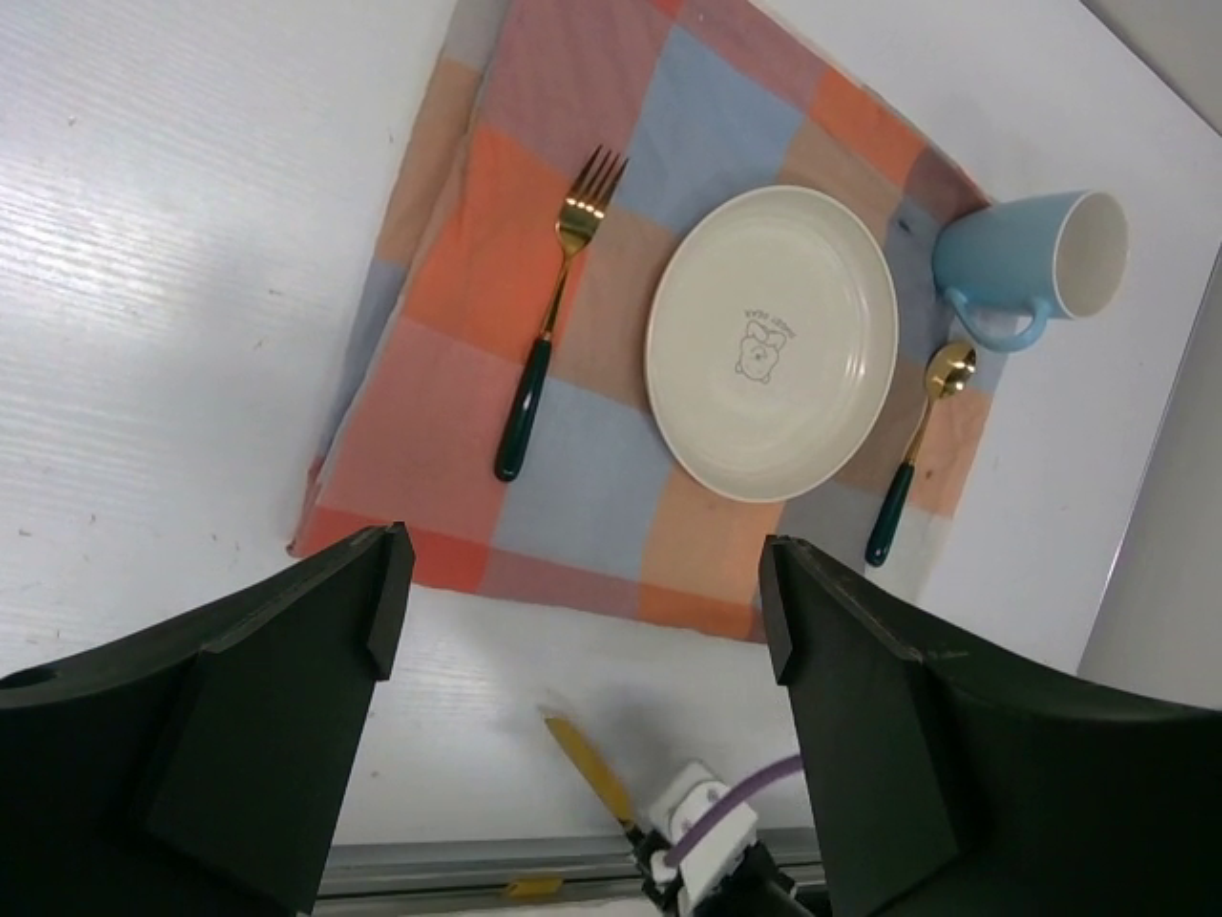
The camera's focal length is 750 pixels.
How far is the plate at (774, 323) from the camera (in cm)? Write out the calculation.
Physical span ≈ 20.1 cm
Opposite edges: (771, 188), (771, 501)
Span in the image = 501 - 188 = 313 px
Distance from the camera = focal length · physical span / span in the image = 750 · 20.1 / 313 = 48.2 cm
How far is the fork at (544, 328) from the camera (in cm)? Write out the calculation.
Physical span ≈ 18.8 cm
Opposite edges: (495, 471), (606, 150)
Span in the image = √((606 - 495)² + (471 - 150)²) = 340 px
Distance from the camera = focal length · physical span / span in the image = 750 · 18.8 / 340 = 41.5 cm
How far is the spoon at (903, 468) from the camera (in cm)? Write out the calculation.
Physical span ≈ 17.1 cm
Opposite edges: (867, 546), (963, 342)
Span in the image = √((963 - 867)² + (546 - 342)²) = 225 px
Distance from the camera = focal length · physical span / span in the image = 750 · 17.1 / 225 = 57.0 cm
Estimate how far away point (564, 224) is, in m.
0.410
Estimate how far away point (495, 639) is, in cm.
45.3
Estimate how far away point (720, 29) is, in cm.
42.6
